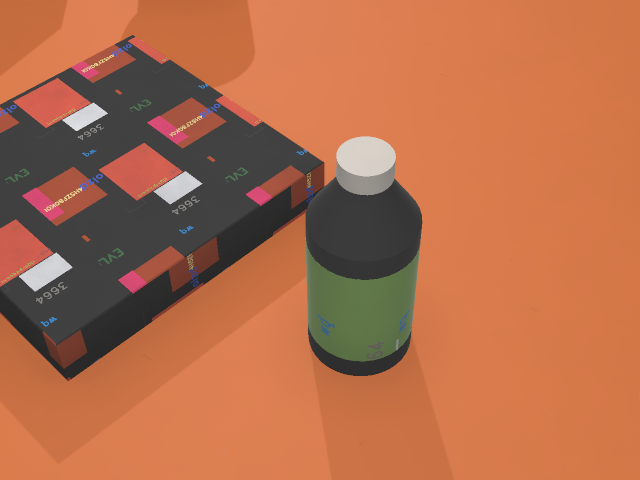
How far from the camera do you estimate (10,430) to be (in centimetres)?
55.3

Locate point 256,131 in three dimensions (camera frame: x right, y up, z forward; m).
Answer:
(-0.044, 0.075, 0.673)

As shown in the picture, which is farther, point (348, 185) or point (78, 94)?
point (78, 94)

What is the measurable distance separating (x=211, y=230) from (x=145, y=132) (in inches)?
4.24

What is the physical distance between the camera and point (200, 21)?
2.711 feet

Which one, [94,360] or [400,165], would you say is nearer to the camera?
[94,360]

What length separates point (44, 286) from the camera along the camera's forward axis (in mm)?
579

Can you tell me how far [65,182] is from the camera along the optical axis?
64.0cm

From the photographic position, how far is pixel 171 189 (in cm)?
63.4

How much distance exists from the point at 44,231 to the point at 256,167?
14.2cm

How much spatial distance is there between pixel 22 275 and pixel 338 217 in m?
0.208

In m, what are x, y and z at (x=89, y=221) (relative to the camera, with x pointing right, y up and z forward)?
(-0.145, 0.012, 0.615)

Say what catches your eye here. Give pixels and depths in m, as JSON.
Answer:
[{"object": "box", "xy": [131, 198], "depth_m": 0.629}]

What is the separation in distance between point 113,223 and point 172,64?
0.166 meters

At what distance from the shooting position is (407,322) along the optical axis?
0.563 meters

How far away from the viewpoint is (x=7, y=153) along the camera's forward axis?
660mm

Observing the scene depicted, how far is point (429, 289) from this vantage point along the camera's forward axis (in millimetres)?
622
